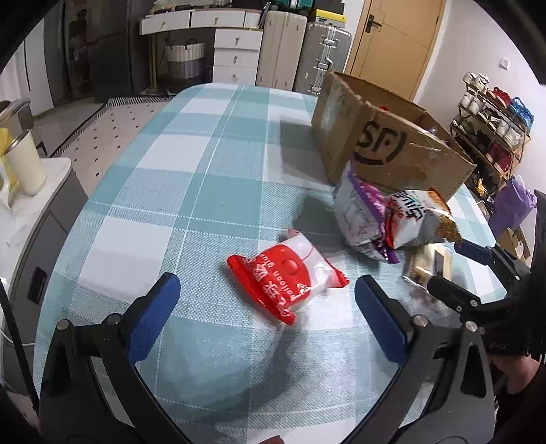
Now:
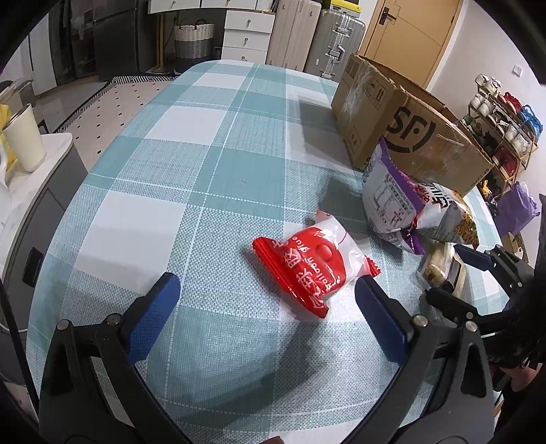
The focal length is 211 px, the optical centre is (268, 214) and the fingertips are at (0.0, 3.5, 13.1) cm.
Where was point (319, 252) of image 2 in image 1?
[285, 267]
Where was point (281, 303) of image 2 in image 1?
[254, 312]
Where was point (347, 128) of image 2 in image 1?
[324, 145]
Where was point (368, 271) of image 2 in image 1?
[336, 282]
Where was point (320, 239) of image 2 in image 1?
[286, 254]
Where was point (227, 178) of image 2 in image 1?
[209, 202]
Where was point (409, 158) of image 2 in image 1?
[384, 169]
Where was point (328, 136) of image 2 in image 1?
[306, 155]
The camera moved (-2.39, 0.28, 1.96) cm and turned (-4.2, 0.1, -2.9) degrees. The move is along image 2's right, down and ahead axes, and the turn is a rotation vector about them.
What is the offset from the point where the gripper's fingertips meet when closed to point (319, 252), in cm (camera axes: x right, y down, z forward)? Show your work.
Match in image 1: (285, 267)
Lens distortion: small
Without the rotation = (285, 267) rotated by (4.2, -0.1, 2.9) degrees = (282, 252)
Parallax in x = 282 - 319 = -37 px
Pixels from centre = 282 - 268 = 14 px
Depth = (focal length * move right - pixels from centre * move ahead) / parallax = (211 * (-2.39) - 14 * 1.96) / (-37) = (-504.29 - 27.44) / (-37) = -531.73 / (-37) = 14.4 cm
Right of the camera ≈ 3.6 cm
Down from the camera ≈ 2.7 cm
Offset = (right, down, depth) - fingertips = (3.6, 2.7, 14.4) - (0.0, 3.5, 13.1) = (3.6, -0.8, 1.3) cm
If I closed now, would that point be between the fingertips? maybe
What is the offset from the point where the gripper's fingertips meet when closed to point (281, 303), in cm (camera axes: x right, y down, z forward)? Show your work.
Match in image 1: (254, 312)
Lens distortion: small
Without the rotation = (254, 312) rotated by (4.2, -0.1, 2.9) degrees = (250, 293)
Parallax in x = 250 - 281 = -31 px
Pixels from centre = 250 - 268 = -18 px
Depth = (focal length * move right - pixels from centre * move ahead) / parallax = (211 * (-2.39) - (-18) * 1.96) / (-31) = (-504.29 - (-35.28)) / (-31) = -469.01 / (-31) = 15.1 cm
Right of the camera ≈ 1.0 cm
Down from the camera ≈ 6.8 cm
Offset = (right, down, depth) - fingertips = (1.0, 6.8, 15.1) - (0.0, 3.5, 13.1) = (1.0, 3.3, 2.0) cm
If I closed now, would that point be between the fingertips? no
